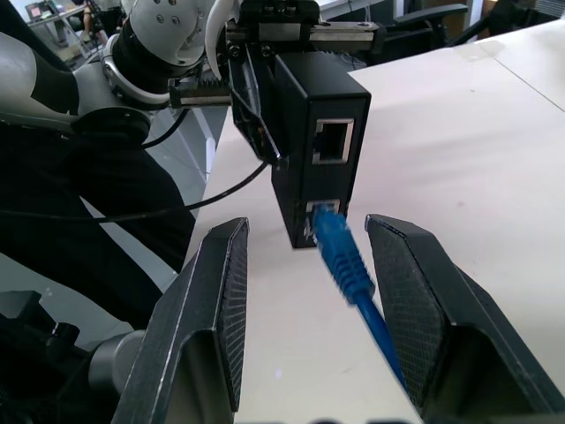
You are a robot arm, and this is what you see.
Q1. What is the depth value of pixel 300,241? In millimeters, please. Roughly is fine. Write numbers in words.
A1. one hundred thirty-eight millimetres

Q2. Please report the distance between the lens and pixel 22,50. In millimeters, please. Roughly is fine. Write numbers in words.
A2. two hundred forty-nine millimetres

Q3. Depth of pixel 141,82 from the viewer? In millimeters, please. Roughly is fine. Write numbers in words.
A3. two hundred sixty-eight millimetres

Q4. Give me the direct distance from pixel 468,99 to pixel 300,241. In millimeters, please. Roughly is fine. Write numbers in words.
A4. three hundred ninety-one millimetres

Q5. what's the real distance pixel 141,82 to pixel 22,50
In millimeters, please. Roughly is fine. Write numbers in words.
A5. eighty-three millimetres

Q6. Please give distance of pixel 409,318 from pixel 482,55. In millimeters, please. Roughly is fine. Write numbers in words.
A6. five hundred sixty-two millimetres

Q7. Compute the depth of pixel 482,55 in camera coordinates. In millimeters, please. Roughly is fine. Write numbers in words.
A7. four hundred ninety-eight millimetres

